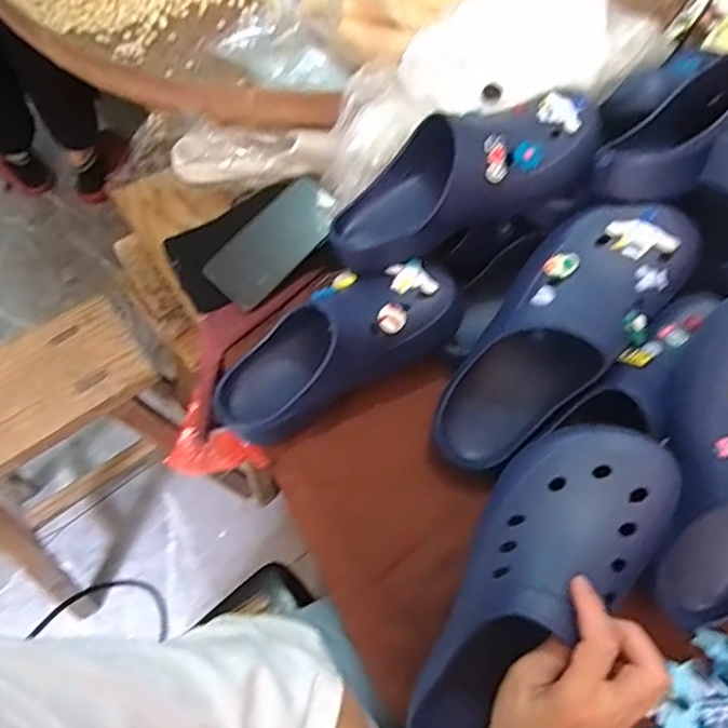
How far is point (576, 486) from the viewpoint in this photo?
447mm

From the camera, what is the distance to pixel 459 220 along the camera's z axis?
60.0cm

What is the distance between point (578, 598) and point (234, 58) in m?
0.82

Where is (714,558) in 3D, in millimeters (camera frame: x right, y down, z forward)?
(295, 164, 510)

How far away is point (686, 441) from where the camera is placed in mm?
473

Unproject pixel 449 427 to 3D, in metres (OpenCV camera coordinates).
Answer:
(0.083, 0.061, 0.588)

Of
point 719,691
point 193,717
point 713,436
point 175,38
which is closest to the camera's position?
point 193,717

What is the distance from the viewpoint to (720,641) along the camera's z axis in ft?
1.78

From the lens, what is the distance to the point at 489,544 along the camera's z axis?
45.1 cm

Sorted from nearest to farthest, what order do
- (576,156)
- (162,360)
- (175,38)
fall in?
(576,156)
(175,38)
(162,360)

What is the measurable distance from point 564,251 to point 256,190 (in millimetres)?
391

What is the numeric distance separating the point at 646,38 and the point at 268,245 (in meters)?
0.46

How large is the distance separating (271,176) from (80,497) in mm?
735

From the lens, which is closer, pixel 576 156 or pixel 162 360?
pixel 576 156

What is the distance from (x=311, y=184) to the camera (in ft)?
2.27

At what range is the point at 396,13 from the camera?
69.5 centimetres

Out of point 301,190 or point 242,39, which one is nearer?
point 301,190

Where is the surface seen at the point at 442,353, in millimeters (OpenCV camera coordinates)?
(82, -11, 637)

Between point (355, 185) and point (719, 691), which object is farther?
point (355, 185)

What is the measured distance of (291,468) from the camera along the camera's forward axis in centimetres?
62.3

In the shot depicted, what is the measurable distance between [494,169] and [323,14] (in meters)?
0.45

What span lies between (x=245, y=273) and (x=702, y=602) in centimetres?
55.1

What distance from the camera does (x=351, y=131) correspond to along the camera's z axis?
0.65 metres
